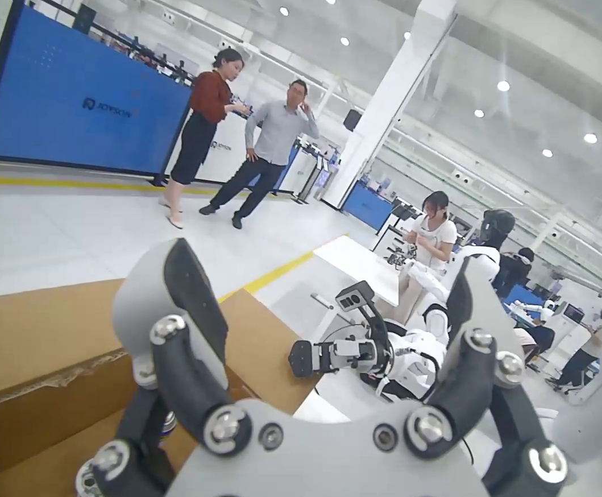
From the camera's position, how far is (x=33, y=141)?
1.94m

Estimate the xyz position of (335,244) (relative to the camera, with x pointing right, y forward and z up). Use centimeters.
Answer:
(26.3, 206.3, 2.9)

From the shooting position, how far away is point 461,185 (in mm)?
5099

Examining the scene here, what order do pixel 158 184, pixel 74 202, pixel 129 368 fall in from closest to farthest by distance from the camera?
pixel 129 368, pixel 74 202, pixel 158 184

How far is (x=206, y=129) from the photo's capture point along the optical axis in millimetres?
2337

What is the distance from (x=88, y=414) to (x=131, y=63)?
262.3 cm

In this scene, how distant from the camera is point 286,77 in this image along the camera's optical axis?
5527 millimetres

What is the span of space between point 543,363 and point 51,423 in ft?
19.43

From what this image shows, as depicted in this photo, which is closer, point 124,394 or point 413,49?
point 124,394

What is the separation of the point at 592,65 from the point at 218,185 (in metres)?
4.78

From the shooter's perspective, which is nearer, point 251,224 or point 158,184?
point 158,184

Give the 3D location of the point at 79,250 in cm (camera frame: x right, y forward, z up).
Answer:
(-128.8, 165.1, -1.1)

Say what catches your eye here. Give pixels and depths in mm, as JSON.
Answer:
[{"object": "box", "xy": [33, 338], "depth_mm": 331}]

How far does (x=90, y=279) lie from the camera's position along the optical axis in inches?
59.55

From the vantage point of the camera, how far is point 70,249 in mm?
1619

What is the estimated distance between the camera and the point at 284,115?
271.1cm

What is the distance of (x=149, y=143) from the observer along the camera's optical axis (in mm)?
2695

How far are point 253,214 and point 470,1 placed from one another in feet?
12.06
